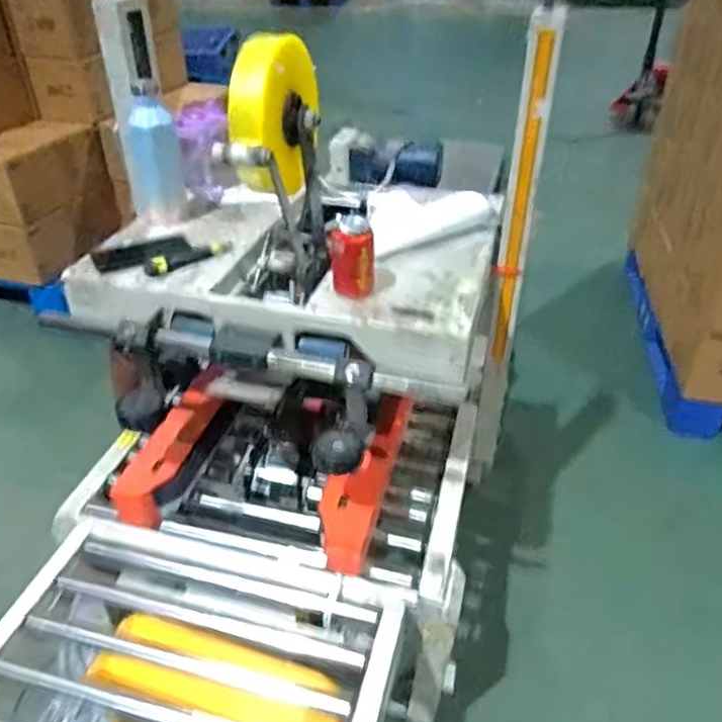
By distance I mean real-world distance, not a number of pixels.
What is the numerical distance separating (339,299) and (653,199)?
1.888 meters

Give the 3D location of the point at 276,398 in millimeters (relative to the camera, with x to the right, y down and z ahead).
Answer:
(-168, 75, 1288)

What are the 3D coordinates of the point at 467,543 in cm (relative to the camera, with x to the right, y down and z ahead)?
(30.4, 52.0, 184.3)

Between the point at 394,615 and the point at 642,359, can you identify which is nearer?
the point at 394,615

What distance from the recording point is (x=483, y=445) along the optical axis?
1.439 meters

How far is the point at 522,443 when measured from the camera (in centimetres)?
223.9

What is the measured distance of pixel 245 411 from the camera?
1267mm

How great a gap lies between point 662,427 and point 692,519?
325 millimetres

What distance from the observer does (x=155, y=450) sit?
1.156 meters

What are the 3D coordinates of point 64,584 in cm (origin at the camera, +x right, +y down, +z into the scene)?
(-51.0, 38.5, 111.1)

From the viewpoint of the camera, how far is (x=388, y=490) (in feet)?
4.324

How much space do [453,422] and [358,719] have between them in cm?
61.4

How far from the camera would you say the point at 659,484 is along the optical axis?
2274 mm

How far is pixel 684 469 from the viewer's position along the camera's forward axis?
89.31 inches

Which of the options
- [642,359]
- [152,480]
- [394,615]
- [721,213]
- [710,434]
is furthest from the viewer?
[642,359]

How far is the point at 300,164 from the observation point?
1.012 metres

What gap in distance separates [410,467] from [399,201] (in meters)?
0.533

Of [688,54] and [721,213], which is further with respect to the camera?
[688,54]

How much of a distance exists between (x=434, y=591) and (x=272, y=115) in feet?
2.526

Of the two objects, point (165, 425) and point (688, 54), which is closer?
point (165, 425)

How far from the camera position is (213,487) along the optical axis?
1.239 metres

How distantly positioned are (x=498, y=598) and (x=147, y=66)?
147.5cm

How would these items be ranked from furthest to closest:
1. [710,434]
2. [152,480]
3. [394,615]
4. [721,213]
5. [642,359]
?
1. [642,359]
2. [710,434]
3. [721,213]
4. [152,480]
5. [394,615]
